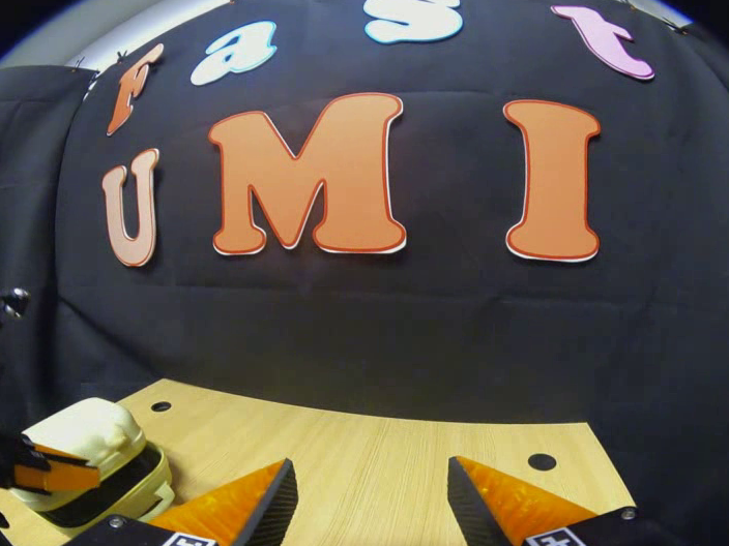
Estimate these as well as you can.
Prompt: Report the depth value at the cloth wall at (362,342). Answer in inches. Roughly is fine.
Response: 23 in

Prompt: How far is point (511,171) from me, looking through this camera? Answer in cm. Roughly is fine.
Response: 46 cm

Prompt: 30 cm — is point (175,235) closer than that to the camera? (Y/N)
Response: N

